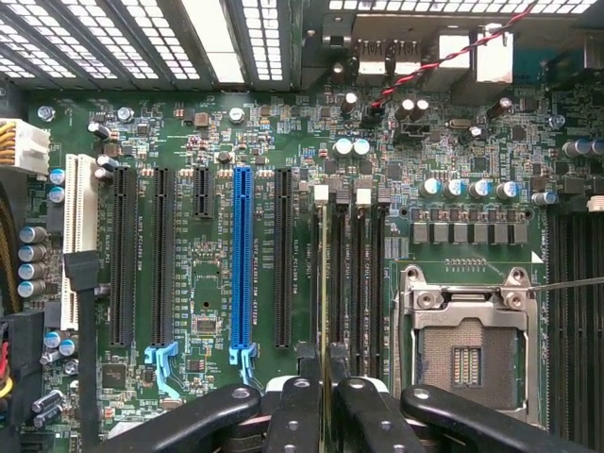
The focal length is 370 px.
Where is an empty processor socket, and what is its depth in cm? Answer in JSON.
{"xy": [467, 349], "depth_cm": 19.2}
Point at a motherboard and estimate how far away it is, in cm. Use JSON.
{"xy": [207, 142], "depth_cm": 19.6}
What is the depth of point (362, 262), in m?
0.192
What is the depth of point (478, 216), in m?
0.196
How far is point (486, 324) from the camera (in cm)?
18.8
